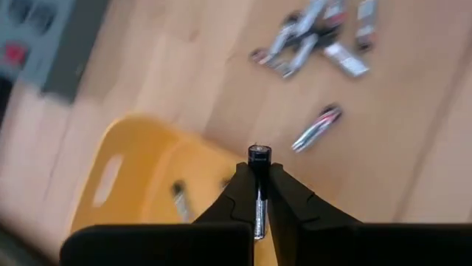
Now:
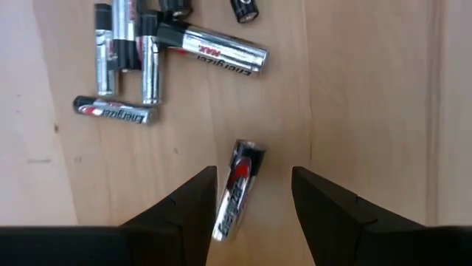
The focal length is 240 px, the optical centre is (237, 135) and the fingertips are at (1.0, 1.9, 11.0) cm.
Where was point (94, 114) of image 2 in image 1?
[259, 62]
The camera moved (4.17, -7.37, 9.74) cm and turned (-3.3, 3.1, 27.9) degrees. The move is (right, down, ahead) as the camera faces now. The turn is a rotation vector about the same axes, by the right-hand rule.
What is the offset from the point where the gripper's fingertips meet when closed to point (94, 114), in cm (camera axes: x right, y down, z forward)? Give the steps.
Match in image 1: (259, 62)
Lens distortion: small
Without the rotation = (259, 62) rotated by (3.3, -3.1, -27.9) degrees = (206, 48)
Shift in x = 206 − 94 = 112 px
Pixels from centre = 206 − 237 = -31 px
Depth = (focal length × move right − pixels from centre × move ahead) / shift = (240 × 4.17 − (-31) × 9.74) / 112 = (1000.8 − (-301.94)) / 112 = 1302.74 / 112 = 11.6 cm
Right of the camera = (x − centre x) × depth / focal length = (94 − 237) × 11.6 / 240 = -6.9 cm
Down from the camera = (y − centre y) × depth / focal length = (114 − 135) × 11.6 / 240 = -1.0 cm
Offset = (right, down, depth) − fingertips = (-6.9, -1.0, 11.6) − (1.0, 1.9, 11.0) = (-7.9, -2.9, 0.6) cm
Between the fingers? no
